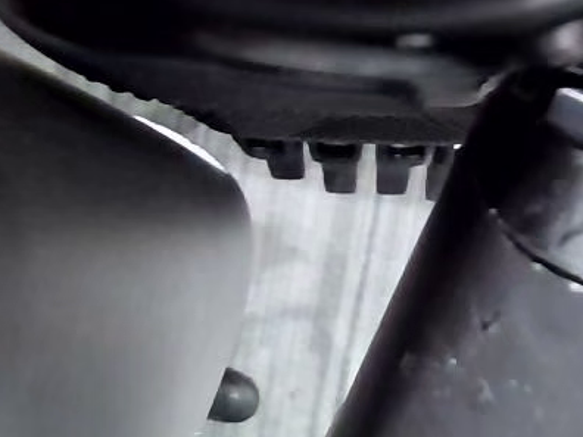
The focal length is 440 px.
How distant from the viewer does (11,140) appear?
0.378 feet

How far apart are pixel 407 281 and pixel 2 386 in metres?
0.088

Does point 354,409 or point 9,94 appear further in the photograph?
point 9,94

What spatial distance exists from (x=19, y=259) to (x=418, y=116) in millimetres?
90

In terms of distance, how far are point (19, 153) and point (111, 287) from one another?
1.43 inches

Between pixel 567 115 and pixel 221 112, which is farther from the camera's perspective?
pixel 221 112

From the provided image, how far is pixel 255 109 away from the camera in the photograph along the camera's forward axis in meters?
0.070

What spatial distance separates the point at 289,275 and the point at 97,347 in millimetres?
518

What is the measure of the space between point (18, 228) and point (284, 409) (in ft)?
2.035

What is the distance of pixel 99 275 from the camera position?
0.392 ft

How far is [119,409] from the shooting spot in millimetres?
123

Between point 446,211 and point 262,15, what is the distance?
3.3cm

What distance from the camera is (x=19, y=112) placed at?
121 millimetres

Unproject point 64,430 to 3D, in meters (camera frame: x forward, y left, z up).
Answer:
(0.111, 0.052, -0.050)

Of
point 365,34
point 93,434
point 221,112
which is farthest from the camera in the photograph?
point 93,434

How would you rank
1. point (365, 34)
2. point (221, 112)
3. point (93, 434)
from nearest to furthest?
1. point (365, 34)
2. point (221, 112)
3. point (93, 434)

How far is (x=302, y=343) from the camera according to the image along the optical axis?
644mm

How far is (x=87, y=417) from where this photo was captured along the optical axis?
0.379 ft

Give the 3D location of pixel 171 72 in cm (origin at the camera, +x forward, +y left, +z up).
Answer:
(6.0, 1.4, 1.8)

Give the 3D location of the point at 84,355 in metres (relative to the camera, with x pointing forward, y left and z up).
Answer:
(0.115, 0.049, -0.033)

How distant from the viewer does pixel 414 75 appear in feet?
0.161

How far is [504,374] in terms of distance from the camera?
0.163 ft
